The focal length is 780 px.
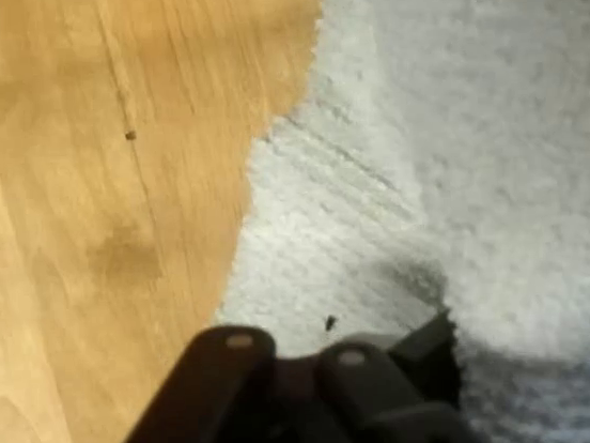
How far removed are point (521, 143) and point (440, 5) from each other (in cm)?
2.9

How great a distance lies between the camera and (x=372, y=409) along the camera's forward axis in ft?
0.349

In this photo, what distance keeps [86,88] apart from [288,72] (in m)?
0.103

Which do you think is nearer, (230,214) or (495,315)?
(495,315)

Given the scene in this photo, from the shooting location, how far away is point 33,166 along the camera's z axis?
1.316 feet

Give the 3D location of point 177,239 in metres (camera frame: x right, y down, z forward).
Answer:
(-0.054, 0.008, 0.377)

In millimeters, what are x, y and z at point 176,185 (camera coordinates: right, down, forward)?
(-54, -17, 374)

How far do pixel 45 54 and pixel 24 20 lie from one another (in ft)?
0.064

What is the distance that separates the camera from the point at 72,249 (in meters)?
0.400

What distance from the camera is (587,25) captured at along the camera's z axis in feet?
0.406

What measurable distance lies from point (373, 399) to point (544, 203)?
0.148 ft

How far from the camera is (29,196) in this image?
0.405 metres

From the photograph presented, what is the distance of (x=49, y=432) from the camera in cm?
42.2

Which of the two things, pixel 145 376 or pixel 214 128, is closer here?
pixel 214 128

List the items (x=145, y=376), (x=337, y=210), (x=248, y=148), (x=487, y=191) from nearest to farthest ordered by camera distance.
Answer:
(x=487, y=191)
(x=337, y=210)
(x=248, y=148)
(x=145, y=376)

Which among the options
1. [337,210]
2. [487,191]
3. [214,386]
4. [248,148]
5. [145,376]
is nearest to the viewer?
[214,386]

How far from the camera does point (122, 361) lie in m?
0.399

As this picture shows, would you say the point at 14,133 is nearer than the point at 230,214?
No

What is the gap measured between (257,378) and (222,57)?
0.852 feet

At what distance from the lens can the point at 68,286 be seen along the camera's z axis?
1.326 ft

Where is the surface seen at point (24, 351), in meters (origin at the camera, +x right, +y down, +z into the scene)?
(-0.137, 0.066, 0.420)

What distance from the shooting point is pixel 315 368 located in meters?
0.118

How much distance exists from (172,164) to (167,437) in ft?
0.913
